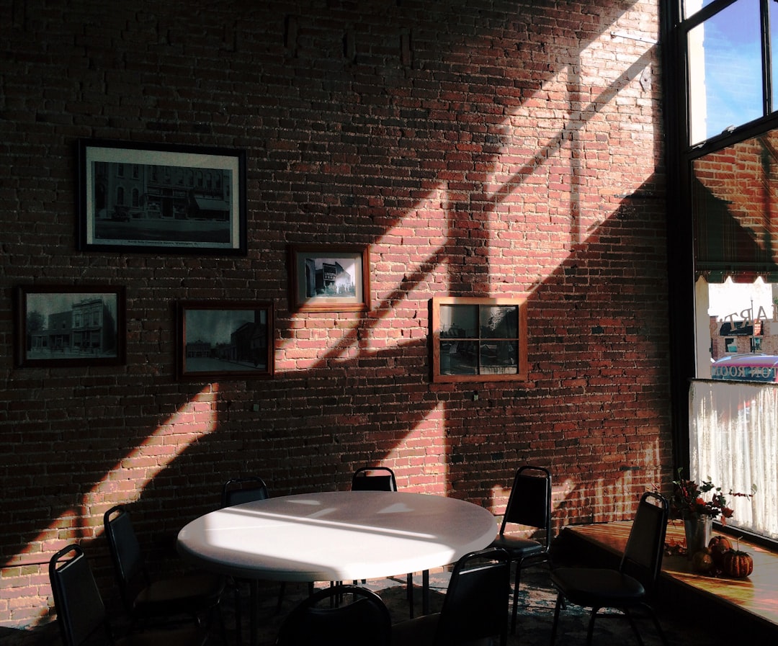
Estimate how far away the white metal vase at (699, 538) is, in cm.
464.1
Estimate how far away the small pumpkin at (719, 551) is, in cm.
448.4
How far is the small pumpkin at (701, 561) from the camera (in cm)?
450.4
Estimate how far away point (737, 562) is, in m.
4.383
